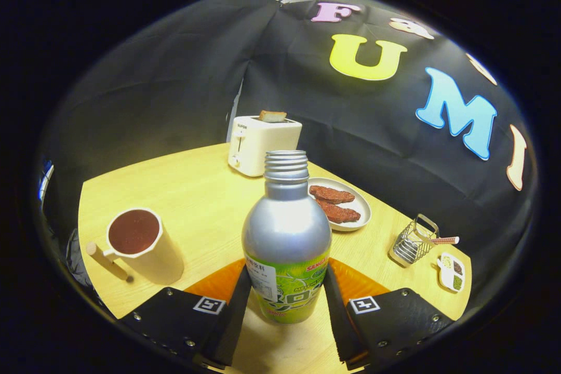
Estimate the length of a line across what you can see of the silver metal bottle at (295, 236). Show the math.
Physical size ≈ 5.6 cm
Opposite edges: (242, 236), (331, 236)
Size in pixels = 331 − 242 = 89 px
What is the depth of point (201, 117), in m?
0.81
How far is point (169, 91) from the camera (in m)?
0.55
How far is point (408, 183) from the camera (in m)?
0.48
